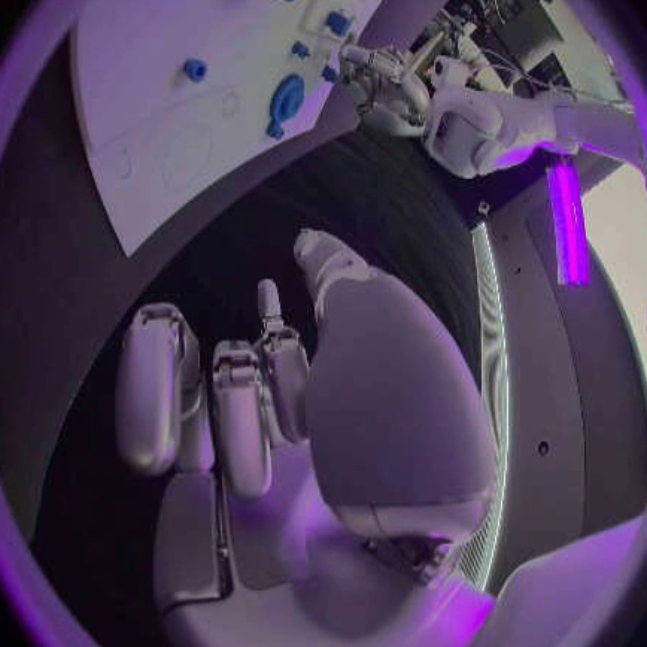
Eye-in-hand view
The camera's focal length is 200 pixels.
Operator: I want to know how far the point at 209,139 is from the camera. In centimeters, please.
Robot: It's 16.2 cm away.
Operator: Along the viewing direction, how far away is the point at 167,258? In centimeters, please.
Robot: Looks like 23.6 cm.
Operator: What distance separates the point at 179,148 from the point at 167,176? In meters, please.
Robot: Around 0.026 m.
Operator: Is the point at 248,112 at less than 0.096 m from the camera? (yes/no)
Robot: no
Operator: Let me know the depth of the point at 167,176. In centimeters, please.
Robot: The camera is 14.4 cm from the point at 167,176.
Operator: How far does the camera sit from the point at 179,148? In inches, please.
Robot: About 5.3 in from the camera.
